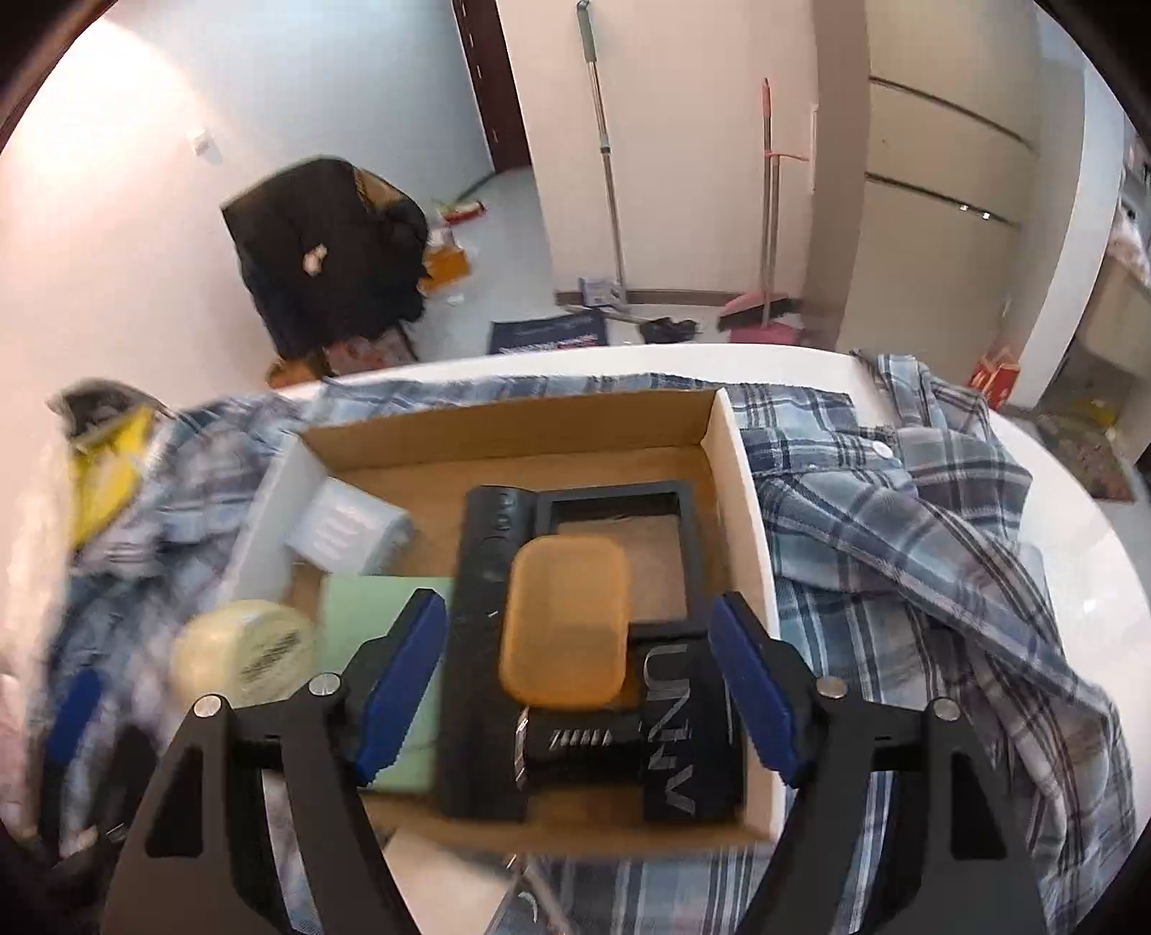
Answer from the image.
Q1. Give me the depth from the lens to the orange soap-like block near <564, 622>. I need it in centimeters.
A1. 14.4 centimeters.

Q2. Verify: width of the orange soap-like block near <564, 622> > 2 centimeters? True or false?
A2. True.

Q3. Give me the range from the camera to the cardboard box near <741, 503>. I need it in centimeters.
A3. 16.3 centimeters.

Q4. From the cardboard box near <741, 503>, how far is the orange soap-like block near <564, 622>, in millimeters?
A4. 81 millimeters.

